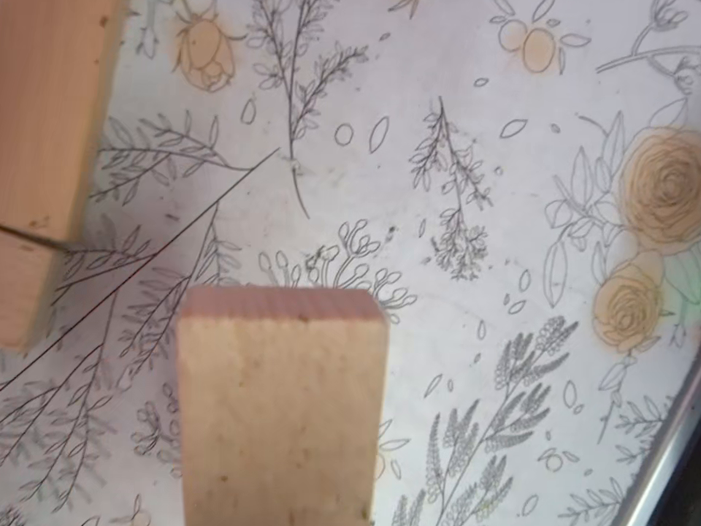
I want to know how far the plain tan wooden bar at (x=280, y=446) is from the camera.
Approximately 2.6 inches

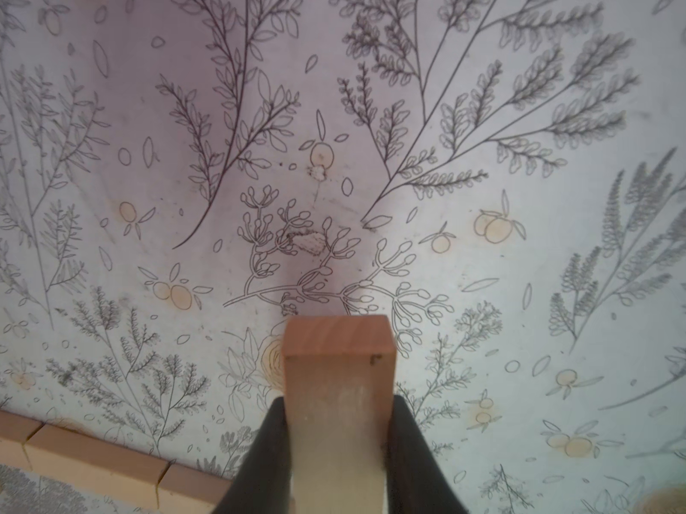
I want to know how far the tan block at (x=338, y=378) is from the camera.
Approximately 3.1 inches

